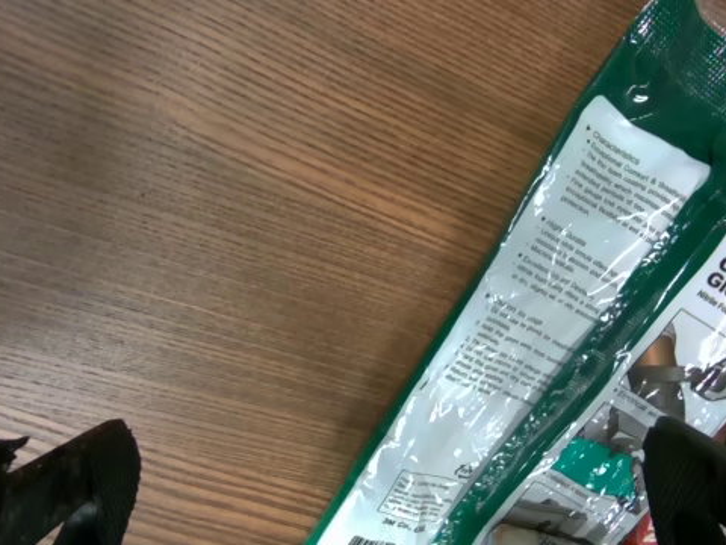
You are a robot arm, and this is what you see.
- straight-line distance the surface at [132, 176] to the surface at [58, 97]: 1.3 in
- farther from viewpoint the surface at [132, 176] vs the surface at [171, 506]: the surface at [171, 506]
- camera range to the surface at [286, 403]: 8.0 in
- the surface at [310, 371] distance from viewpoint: 7.9 in
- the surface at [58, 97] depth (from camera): 6.5 in
